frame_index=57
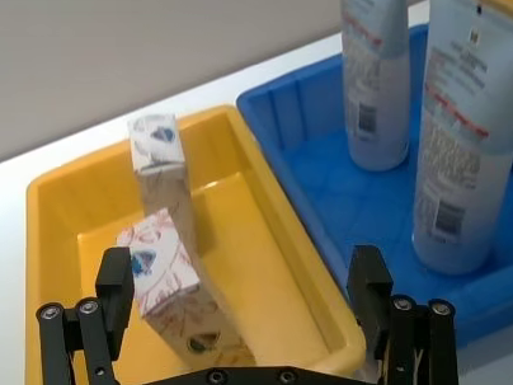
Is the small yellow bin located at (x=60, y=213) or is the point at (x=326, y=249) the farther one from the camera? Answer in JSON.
{"result": "small yellow bin located at (x=60, y=213)"}
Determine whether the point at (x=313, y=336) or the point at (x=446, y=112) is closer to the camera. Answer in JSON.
{"result": "point at (x=446, y=112)"}
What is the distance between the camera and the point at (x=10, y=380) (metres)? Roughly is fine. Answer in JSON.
{"result_m": 0.37}
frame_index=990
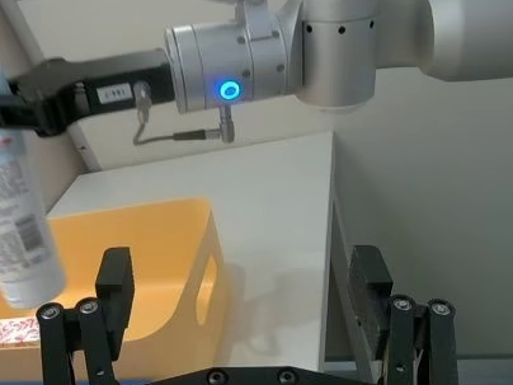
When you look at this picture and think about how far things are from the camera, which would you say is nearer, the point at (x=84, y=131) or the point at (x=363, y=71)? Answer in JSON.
{"result": "point at (x=363, y=71)"}
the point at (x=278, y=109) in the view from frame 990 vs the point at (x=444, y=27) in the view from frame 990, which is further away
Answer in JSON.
{"result": "point at (x=278, y=109) in the view from frame 990"}
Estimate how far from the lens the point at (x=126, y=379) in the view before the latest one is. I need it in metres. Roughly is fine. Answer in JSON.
{"result_m": 0.35}
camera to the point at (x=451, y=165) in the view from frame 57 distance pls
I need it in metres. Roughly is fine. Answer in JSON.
{"result_m": 0.28}
